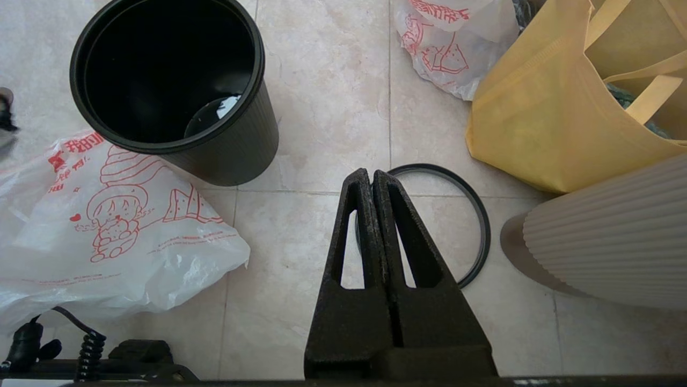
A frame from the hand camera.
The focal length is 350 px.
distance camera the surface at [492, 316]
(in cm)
Around 63.2 centimeters

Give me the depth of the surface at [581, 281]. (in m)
Around 0.481 meters

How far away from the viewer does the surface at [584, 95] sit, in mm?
Around 421 millimeters

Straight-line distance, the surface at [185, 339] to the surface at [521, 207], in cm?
Around 67.7 centimeters

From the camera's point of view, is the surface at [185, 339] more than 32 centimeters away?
Yes

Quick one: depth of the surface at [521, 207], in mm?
Around 669 millimeters

